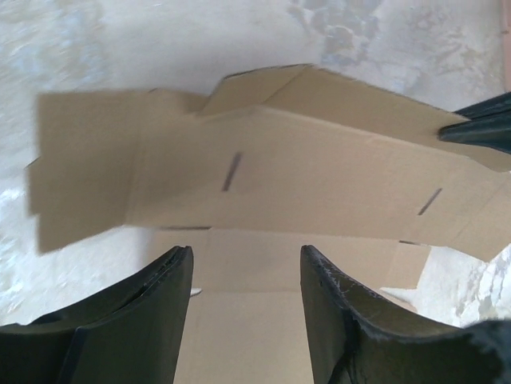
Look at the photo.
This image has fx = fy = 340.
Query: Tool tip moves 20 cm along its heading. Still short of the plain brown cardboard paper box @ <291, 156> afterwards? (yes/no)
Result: No.
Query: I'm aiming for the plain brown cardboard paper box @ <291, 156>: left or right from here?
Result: right
